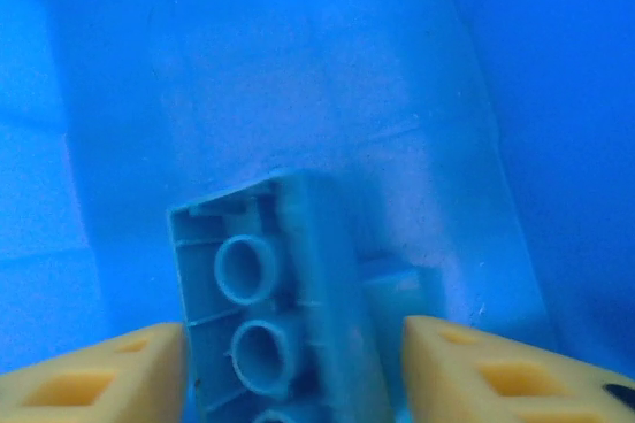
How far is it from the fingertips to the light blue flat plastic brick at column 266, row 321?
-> 0.5 inches
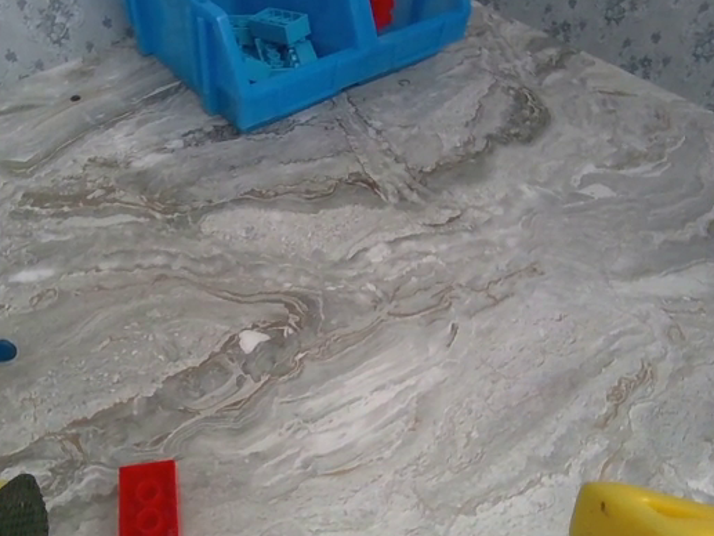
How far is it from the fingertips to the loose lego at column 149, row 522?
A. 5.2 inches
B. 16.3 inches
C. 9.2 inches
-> C.
